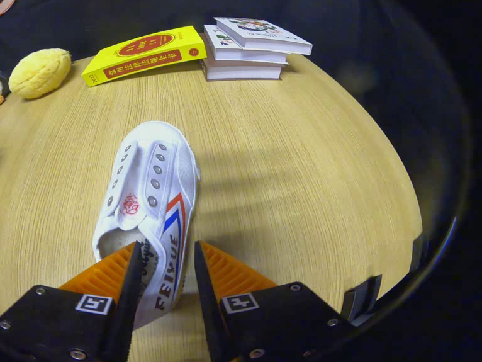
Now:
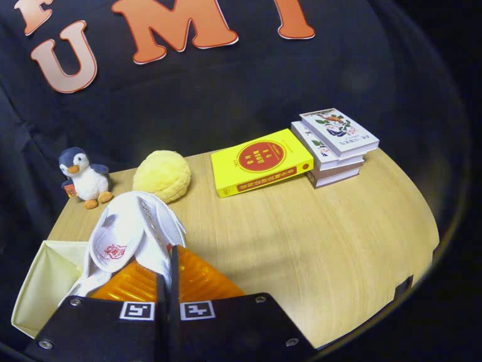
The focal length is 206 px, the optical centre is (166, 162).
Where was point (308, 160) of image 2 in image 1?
[196, 44]
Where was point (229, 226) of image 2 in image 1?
[81, 114]
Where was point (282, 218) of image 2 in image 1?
[144, 105]
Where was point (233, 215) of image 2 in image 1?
[91, 103]
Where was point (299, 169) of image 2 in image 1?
[184, 54]
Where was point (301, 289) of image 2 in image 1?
hidden
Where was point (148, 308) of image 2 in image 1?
on the gripper
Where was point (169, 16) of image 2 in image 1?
out of view
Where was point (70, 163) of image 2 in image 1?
out of view
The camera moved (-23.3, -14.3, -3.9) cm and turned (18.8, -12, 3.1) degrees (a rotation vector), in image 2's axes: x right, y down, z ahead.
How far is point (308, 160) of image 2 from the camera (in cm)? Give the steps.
Same point in image 1: (196, 44)
Lens distortion: too large to triangulate
Depth ~ 43.8 cm
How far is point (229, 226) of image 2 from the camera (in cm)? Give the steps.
Same point in image 1: (81, 114)
Lens distortion: too large to triangulate
Depth ~ 44.9 cm
